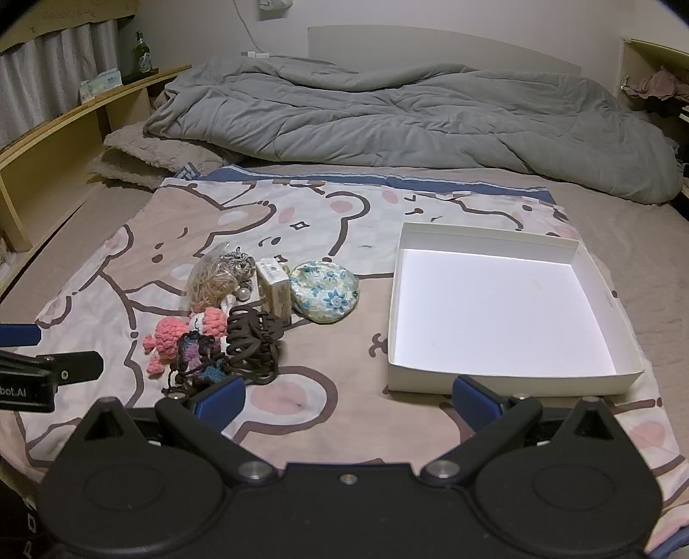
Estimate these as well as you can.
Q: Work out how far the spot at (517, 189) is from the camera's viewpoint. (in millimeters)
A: Its depth is about 689 millimeters.
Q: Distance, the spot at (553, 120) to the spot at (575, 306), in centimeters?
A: Roughly 80.1 centimeters in a straight line.
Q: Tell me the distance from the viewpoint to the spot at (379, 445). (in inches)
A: It's 11.4 inches away.
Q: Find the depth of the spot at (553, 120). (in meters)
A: 0.794 meters from the camera.
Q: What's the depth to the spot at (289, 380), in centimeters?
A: The camera is 34.4 centimeters from the spot at (289, 380).
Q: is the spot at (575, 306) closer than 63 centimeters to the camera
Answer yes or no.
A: yes
